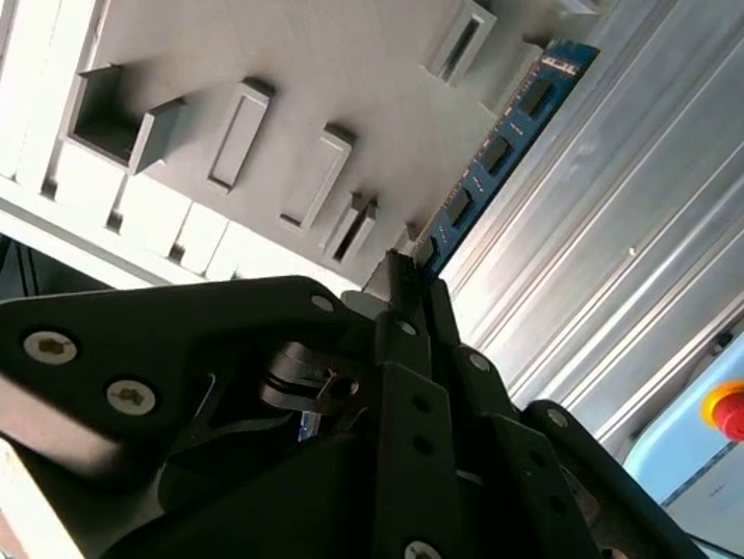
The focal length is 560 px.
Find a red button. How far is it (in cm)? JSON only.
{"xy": [741, 416], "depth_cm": 32.4}
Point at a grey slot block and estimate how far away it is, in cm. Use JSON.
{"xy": [251, 102], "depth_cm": 28.0}
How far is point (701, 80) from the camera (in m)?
0.284
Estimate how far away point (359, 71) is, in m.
0.280
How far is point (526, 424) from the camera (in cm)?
12.2
